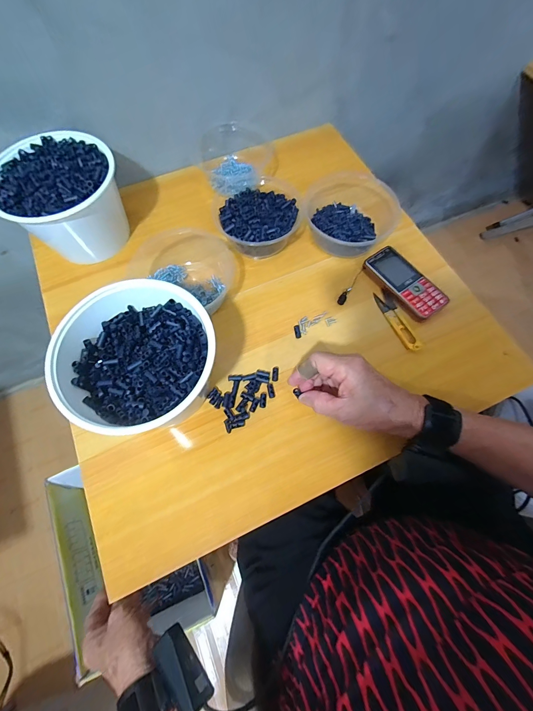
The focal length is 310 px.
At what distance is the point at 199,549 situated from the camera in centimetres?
34.1

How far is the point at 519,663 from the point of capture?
0.648ft

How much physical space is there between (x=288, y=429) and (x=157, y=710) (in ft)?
0.989

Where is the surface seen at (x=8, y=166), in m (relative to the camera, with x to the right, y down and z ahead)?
(-0.356, -0.261, 0.429)

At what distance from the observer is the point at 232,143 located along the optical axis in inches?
23.09

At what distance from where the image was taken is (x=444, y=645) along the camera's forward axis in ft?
0.756

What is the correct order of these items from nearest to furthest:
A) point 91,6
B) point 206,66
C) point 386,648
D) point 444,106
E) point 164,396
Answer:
point 386,648 < point 164,396 < point 91,6 < point 206,66 < point 444,106

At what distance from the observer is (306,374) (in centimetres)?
35.7

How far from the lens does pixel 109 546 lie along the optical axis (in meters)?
0.351

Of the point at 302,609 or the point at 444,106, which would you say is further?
the point at 444,106

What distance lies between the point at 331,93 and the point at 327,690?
2.738 feet

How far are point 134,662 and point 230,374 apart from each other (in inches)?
12.84

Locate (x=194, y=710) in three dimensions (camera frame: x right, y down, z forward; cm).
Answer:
(-6.8, 33.6, 29.4)

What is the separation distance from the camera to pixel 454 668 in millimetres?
217

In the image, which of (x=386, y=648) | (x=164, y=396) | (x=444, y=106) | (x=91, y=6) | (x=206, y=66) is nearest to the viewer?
(x=386, y=648)

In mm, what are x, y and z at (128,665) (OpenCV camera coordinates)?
(-145, 326, 328)

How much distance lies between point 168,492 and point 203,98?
617 mm

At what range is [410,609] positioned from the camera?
26.2 centimetres

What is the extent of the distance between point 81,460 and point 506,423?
48.4 cm

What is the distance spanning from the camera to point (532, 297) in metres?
1.093

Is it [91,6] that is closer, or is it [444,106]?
[91,6]

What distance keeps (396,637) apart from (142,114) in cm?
72.5

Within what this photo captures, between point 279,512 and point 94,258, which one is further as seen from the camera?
point 94,258
